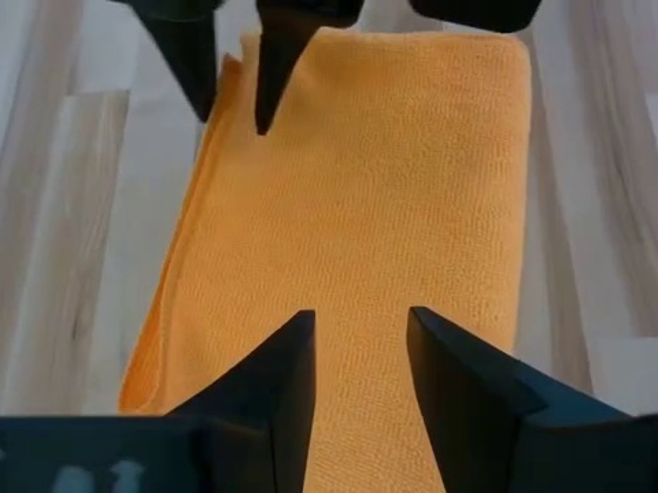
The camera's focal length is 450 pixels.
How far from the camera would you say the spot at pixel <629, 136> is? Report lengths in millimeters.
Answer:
Depth: 217 millimeters.
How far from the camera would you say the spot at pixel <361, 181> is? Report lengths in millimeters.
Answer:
Depth: 215 millimeters.
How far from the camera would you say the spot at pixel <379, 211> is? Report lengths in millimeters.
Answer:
Depth: 209 millimeters.
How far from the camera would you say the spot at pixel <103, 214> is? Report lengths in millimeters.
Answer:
Depth: 243 millimeters.
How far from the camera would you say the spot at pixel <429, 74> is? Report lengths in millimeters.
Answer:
Depth: 227 millimeters.
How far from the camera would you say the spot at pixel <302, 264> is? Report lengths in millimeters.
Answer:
Depth: 205 millimeters.
